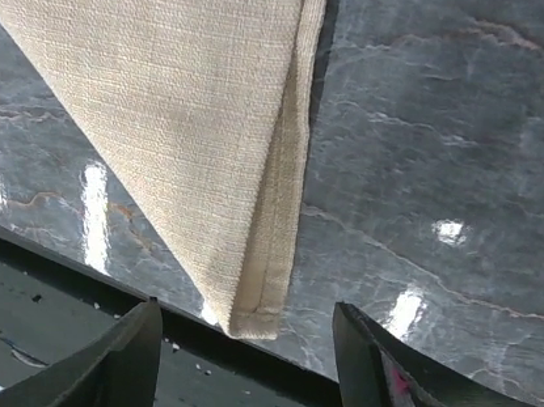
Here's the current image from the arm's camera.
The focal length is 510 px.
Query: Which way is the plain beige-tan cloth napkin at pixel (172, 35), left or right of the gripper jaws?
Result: left
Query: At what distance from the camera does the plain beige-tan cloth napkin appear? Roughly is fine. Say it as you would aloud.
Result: fifteen centimetres
